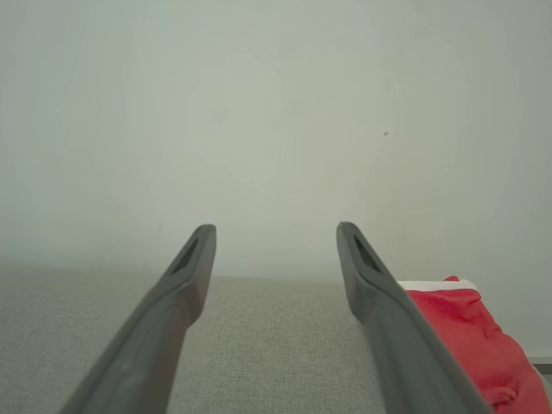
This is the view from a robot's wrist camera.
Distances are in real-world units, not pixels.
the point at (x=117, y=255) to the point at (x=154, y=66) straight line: 348 mm
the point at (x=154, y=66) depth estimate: 491 mm
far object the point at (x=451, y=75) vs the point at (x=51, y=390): the point at (x=451, y=75)
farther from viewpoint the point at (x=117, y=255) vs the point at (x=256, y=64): the point at (x=117, y=255)
